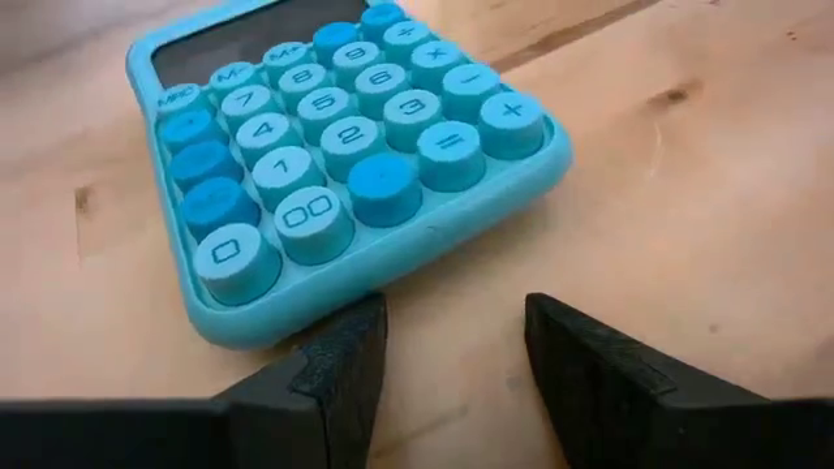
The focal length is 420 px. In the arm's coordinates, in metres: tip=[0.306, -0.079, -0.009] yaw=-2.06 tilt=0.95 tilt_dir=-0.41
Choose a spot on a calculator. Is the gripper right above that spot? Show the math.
Calculator: pixel (348, 145)
Going straight down, the gripper lands at: (460, 319)
Offset right in the picture ≈ -0.025 m
Offset up in the picture ≈ 0.031 m
Picture right, in the arm's axes = (cos(yaw), sin(yaw)) = (cos(-2.06), sin(-2.06)) = (-0.470, -0.883)
Picture up, in the arm's axes = (-sin(yaw), cos(yaw)) = (0.883, -0.470)
Move = offset right * picture right + offset up * picture up = -0.025 * (-0.470, -0.883) + 0.031 * (0.883, -0.470) = (0.039, 0.008) m
Goal = tip + move = (0.306, -0.079) + (0.039, 0.008) = (0.345, -0.071) m
Distance to move = sqrt(0.039^2 + 0.008^2) = 0.040 m
Lined up (within 0.02 m)? 0.040 >= 0.02, so no
